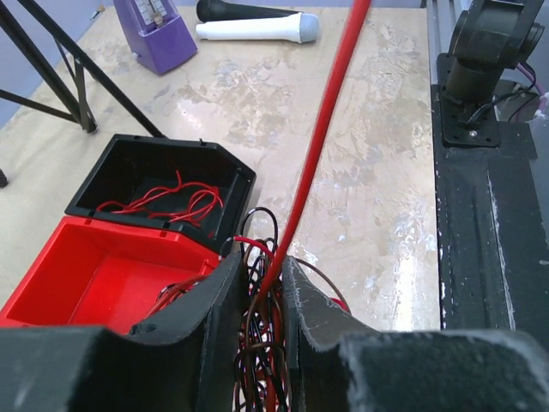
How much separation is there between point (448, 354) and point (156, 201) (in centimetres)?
45.5

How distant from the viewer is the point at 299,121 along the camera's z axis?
0.507m

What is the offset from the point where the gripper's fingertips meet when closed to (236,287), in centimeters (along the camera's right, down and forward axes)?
(-0.8, 0.5, -2.4)

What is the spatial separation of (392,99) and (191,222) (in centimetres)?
35.2

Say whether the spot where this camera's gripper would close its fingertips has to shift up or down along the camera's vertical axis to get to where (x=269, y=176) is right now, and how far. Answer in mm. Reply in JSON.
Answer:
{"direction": "up", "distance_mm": 68}

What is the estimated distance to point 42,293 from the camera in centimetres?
33.3

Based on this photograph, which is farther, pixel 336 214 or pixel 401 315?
pixel 336 214

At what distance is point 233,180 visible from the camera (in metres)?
0.403

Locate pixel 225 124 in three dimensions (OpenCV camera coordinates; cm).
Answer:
(-8.5, -13.2, 51.9)

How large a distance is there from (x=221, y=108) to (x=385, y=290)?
0.372m

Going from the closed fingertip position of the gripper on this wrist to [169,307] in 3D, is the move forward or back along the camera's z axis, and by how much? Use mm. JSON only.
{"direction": "back", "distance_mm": 60}

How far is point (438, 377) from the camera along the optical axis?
0.031 metres

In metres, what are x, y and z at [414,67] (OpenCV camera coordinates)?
(0.223, -0.233, 0.548)

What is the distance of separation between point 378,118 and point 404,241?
0.202 meters

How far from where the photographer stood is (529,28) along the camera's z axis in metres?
0.361

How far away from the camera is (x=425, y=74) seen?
537 millimetres

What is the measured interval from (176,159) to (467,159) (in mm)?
375

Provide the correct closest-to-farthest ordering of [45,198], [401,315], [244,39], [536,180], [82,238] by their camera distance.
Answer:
[401,315]
[82,238]
[536,180]
[45,198]
[244,39]

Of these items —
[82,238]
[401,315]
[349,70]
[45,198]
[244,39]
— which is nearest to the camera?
[401,315]

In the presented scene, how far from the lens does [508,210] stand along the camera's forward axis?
386mm

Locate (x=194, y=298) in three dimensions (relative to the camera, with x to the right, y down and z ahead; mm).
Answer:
(-24, 25, 95)

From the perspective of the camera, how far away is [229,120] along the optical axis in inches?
20.59

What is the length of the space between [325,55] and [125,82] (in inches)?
14.33

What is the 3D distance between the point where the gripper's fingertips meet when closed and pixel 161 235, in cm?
21.4

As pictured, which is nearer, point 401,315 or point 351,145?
point 401,315

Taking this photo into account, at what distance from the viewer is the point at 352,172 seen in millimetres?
447

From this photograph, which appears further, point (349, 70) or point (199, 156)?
point (349, 70)
